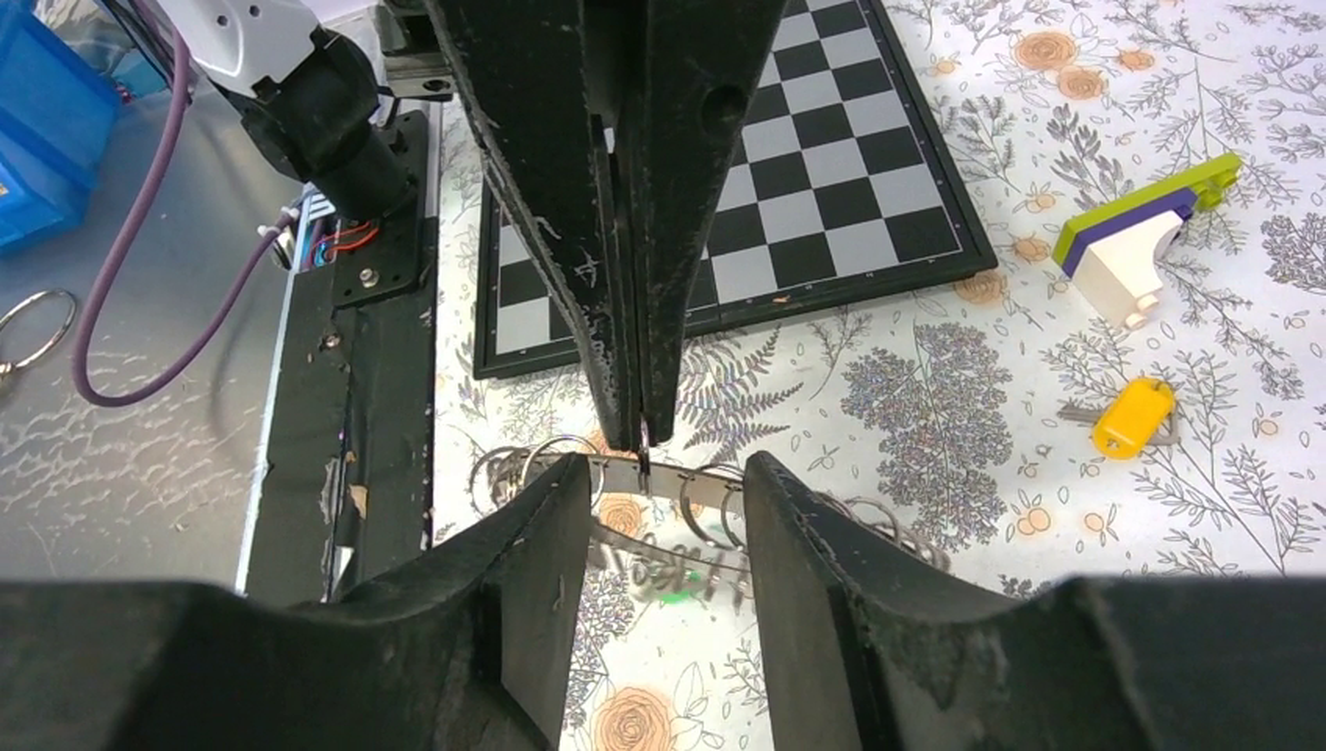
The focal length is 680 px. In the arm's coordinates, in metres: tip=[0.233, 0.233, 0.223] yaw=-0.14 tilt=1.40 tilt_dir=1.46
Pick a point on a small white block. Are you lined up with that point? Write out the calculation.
Small white block: pixel (1117, 277)
Where the gripper would land if it went straight down: (769, 634)
Error right in the image ≈ 0.195 m
Error up in the image ≈ 0.159 m
Image right, in the arm's axes = (cos(yaw), sin(yaw)) = (cos(-0.14), sin(-0.14)) = (0.990, -0.140)
Image up, in the arm's axes = (-sin(yaw), cos(yaw)) = (0.140, 0.990)
Move = error right · image right + error up · image up = 0.195 · (0.990, -0.140) + 0.159 · (0.140, 0.990) = (0.215, 0.130) m
New position = tip + move = (0.233, 0.233) + (0.215, 0.130) = (0.448, 0.363) m
Length of the move = √(0.215² + 0.130²) = 0.251 m
Lined up (within 0.02 m)? 0.251 ≥ 0.02, so no
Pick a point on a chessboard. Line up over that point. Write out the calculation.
Chessboard: pixel (845, 227)
Where the gripper would land if it went straight down: (769, 634)
Error right in the image ≈ 0.067 m
Error up in the image ≈ 0.229 m
Image right, in the arm's axes = (cos(yaw), sin(yaw)) = (cos(-0.14), sin(-0.14)) = (0.990, -0.140)
Image up, in the arm's axes = (-sin(yaw), cos(yaw)) = (0.140, 0.990)
Move = error right · image right + error up · image up = 0.067 · (0.990, -0.140) + 0.229 · (0.140, 0.990) = (0.098, 0.217) m
New position = tip + move = (0.233, 0.233) + (0.098, 0.217) = (0.331, 0.450) m
Length of the move = √(0.098² + 0.217²) = 0.238 m
Lined up already (within 0.02 m)? 0.238 ≥ 0.02, so no
